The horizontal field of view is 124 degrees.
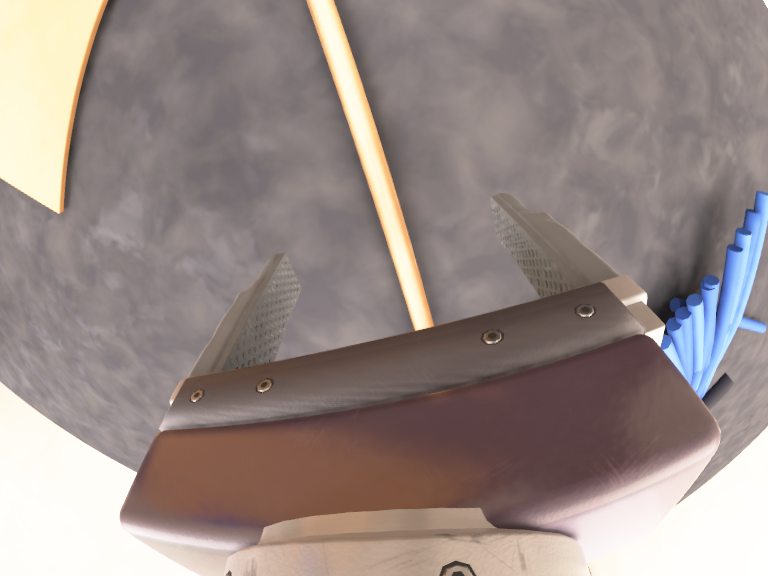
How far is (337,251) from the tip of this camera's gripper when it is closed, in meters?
0.090

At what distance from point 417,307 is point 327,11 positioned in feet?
0.715

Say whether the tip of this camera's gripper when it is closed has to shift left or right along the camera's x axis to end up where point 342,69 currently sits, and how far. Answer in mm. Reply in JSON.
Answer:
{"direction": "left", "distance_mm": 29}

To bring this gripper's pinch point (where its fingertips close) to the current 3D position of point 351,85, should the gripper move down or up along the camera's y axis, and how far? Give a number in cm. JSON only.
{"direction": "up", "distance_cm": 10.0}

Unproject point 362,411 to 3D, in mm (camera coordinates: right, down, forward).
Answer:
(-4, 22, 60)

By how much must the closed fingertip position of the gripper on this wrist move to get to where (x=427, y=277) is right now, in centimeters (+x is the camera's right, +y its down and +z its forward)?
(3.0, 1.5, 9.2)

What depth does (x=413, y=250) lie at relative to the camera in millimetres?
265

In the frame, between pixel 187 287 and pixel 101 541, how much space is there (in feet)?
5.342

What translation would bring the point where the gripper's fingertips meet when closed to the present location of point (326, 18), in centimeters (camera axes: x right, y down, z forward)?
(-3.8, -13.8, -1.6)

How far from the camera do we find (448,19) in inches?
7.07

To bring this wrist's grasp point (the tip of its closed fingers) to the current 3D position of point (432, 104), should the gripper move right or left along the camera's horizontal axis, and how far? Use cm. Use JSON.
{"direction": "right", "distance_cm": 2.8}

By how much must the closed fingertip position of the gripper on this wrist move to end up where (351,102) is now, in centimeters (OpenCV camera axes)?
(-2.4, -9.0, 1.2)

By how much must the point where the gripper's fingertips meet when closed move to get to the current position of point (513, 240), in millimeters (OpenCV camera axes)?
(53, 3, -37)

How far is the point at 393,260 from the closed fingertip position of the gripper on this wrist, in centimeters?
7.5

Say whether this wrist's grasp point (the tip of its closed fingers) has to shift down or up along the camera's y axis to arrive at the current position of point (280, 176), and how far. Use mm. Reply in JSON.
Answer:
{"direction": "up", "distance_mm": 55}

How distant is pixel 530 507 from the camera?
3.7 centimetres

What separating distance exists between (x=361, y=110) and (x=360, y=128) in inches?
0.46

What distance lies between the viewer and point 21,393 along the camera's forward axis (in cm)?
40.4

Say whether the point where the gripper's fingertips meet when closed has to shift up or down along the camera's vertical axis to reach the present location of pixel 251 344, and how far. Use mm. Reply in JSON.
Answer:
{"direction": "down", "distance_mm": 45}

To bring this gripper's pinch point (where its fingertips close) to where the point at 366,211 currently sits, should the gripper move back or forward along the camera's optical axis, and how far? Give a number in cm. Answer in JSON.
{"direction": "forward", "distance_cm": 6.5}
